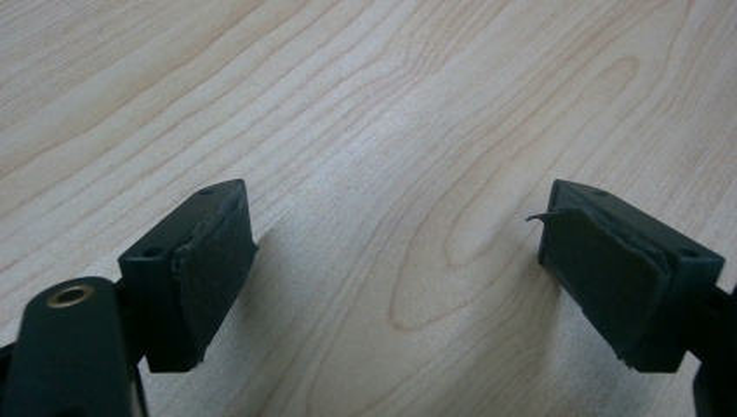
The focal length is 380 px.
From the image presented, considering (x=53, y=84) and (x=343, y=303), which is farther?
(x=53, y=84)

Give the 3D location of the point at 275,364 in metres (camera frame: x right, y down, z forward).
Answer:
(-0.023, 0.038, 0.091)

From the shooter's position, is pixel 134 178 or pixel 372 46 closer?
pixel 134 178

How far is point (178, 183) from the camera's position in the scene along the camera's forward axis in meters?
0.111

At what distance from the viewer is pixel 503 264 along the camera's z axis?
0.334 feet

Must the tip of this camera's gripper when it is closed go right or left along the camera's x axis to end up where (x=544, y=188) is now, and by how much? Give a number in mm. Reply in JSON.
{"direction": "right", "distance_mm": 43}

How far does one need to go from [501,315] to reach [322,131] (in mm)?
75

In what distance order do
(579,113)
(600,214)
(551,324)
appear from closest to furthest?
(600,214) → (551,324) → (579,113)

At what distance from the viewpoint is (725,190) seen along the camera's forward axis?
0.112 meters

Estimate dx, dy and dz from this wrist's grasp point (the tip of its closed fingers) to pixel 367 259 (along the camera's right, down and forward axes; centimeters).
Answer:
(-1.0, 0.6, -1.1)

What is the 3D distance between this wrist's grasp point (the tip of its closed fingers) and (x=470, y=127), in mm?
41

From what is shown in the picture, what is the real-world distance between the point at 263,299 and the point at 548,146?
0.096 meters

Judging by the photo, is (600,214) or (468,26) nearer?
(600,214)

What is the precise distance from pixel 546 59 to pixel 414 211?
0.254 ft

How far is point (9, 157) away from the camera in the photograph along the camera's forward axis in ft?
0.374

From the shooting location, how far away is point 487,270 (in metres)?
0.101

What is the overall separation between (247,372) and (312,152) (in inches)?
2.50

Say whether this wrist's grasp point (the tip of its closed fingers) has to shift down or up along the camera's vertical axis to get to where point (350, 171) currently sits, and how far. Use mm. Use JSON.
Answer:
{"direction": "up", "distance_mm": 19}

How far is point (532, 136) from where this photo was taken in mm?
120

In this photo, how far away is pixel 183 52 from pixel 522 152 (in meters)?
0.121

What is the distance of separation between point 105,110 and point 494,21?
14.0cm

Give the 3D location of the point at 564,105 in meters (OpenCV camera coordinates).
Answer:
(0.065, -0.034, 0.124)

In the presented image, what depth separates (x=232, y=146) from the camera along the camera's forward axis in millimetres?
117

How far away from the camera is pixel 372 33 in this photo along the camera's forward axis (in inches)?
5.43

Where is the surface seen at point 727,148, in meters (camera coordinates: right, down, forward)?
(0.113, -0.019, 0.118)

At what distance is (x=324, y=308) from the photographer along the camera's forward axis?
0.097 meters

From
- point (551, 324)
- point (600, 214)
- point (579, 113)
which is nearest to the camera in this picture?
point (600, 214)
